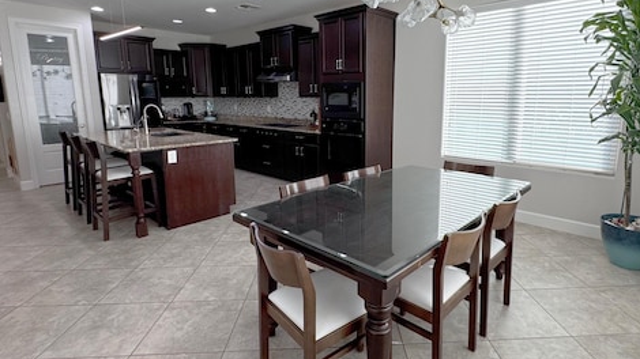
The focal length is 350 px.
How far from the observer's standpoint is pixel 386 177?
2.57 m

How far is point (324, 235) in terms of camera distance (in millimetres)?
1514

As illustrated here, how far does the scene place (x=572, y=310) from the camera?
2.14 metres

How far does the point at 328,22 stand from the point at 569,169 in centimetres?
325

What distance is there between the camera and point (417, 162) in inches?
171

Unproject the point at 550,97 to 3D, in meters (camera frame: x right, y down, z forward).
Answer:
(2.29, -0.82, 3.19)

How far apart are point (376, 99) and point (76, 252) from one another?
3.43 metres

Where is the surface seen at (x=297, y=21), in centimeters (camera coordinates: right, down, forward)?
(-35, -269, 572)

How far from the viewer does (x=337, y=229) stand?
159 cm

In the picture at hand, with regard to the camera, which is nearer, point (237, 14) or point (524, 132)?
point (524, 132)

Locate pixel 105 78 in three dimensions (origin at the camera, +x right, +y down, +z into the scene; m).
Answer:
(-3.52, -1.71, 5.98)

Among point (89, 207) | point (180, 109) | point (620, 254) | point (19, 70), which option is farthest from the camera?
point (180, 109)

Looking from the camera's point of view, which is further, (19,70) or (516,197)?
(19,70)

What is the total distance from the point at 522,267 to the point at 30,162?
6.48 meters

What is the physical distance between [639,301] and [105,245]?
4224 millimetres

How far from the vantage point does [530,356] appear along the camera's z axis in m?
1.80

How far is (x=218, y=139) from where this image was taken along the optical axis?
3877mm

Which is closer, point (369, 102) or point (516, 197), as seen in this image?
point (516, 197)

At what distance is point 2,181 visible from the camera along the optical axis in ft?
19.6

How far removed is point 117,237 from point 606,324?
3.98m

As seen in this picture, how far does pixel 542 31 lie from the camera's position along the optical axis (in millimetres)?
3122

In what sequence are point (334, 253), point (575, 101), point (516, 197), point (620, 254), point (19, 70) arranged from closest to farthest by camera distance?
point (334, 253) < point (516, 197) < point (620, 254) < point (575, 101) < point (19, 70)

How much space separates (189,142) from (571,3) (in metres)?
3.94
